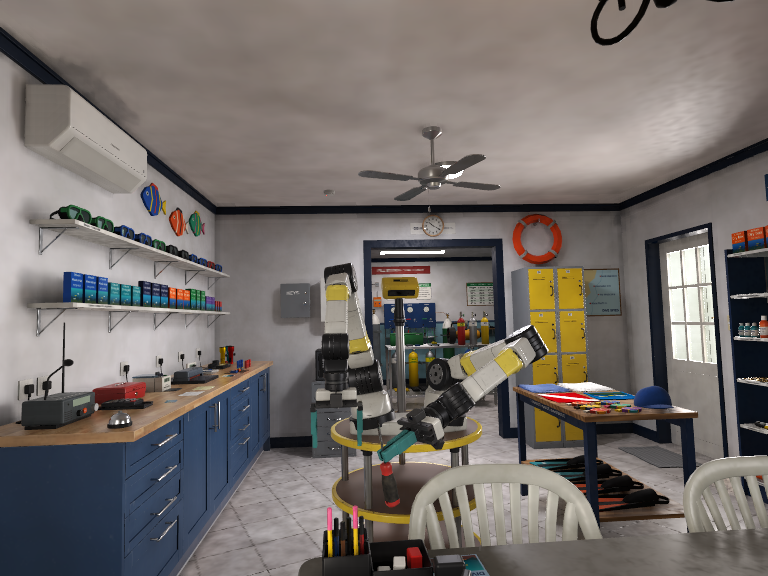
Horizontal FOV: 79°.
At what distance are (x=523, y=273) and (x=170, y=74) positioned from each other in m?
3.610

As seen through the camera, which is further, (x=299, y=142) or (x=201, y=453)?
(x=299, y=142)

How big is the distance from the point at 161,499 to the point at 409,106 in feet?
7.913

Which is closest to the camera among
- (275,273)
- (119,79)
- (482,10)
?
(482,10)

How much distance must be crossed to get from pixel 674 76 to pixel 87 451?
3.240 m

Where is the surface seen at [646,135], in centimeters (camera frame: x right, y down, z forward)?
(184.1, -107.0, 327.9)

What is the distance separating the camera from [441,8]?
188.0 centimetres

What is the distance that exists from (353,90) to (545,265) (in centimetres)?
340.8

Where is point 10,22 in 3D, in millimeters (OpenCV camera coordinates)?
(-1518, -1079, 1901)

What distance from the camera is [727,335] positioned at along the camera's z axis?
3816mm

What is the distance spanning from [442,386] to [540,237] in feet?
12.979

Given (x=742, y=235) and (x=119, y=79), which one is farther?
(x=742, y=235)

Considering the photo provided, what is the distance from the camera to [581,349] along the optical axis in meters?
4.682

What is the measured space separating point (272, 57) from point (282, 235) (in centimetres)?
293.3

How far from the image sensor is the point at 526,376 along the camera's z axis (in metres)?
4.751

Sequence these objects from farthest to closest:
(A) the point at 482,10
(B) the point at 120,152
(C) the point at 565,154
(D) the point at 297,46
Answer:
(C) the point at 565,154 > (B) the point at 120,152 > (D) the point at 297,46 > (A) the point at 482,10

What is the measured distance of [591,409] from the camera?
2513 millimetres

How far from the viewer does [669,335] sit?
4679 mm

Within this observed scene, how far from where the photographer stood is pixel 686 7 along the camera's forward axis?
1.911m

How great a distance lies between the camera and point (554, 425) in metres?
4.612

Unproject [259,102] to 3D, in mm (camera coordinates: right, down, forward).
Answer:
(-704, -1049, 2645)

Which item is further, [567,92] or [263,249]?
[263,249]

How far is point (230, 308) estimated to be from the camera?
4940mm
